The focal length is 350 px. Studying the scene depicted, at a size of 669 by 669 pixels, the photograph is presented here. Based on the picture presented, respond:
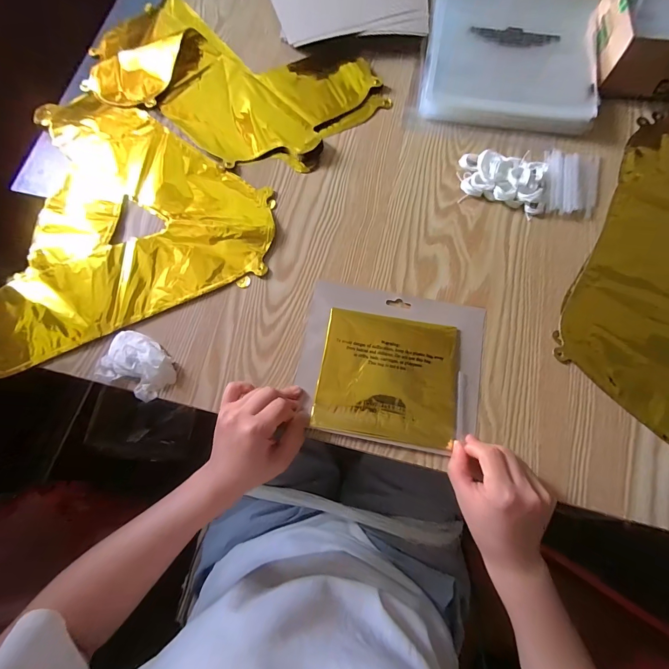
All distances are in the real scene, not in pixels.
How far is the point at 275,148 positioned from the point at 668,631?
89.9 cm

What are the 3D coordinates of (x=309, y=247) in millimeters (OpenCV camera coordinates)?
(-31, -106, 428)

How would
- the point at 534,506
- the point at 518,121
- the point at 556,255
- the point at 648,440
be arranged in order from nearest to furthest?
the point at 534,506
the point at 648,440
the point at 556,255
the point at 518,121

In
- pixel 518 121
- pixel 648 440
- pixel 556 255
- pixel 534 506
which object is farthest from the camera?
pixel 518 121

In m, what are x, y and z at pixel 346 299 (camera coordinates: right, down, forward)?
(0.014, -0.040, 0.406)

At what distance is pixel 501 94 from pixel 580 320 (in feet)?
1.015

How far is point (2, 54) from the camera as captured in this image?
0.787m

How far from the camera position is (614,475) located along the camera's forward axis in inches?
13.81

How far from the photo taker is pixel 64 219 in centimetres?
45.7

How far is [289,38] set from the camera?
19.27 inches

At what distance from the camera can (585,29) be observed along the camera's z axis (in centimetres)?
48.4

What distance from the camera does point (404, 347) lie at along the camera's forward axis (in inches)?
14.99

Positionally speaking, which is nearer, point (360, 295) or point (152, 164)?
point (360, 295)

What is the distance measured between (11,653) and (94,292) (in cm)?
32.7

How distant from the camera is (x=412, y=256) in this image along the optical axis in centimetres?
42.2

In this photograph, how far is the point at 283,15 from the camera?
0.497 meters

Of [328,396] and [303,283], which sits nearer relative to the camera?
[328,396]

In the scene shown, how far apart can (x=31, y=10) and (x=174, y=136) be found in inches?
29.73

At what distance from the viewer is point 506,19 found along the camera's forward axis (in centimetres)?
49.3

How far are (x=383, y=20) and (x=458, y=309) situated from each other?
1.404ft

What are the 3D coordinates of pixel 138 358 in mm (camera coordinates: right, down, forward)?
(-210, 25, 378)

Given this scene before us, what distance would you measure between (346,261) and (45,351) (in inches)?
14.14

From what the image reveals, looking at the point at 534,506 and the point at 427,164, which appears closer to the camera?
the point at 534,506
